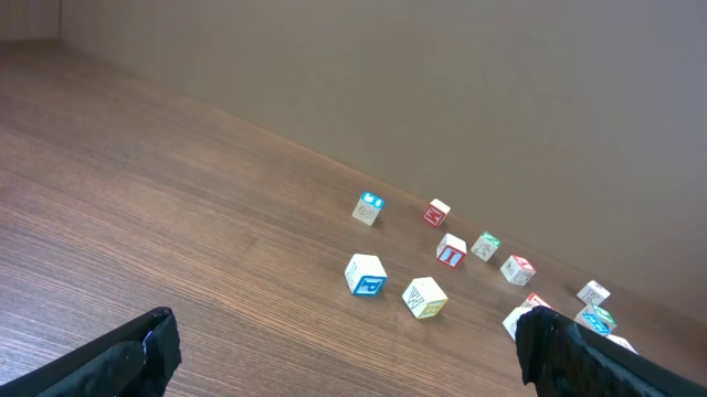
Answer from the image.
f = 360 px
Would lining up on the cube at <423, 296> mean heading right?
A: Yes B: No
A: Yes
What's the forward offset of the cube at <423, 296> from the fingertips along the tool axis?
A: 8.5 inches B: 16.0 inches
A: 8.5 inches
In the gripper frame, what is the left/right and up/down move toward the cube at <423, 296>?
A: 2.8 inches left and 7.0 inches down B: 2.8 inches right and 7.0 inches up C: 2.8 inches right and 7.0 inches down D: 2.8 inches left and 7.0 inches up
C: 2.8 inches right and 7.0 inches down
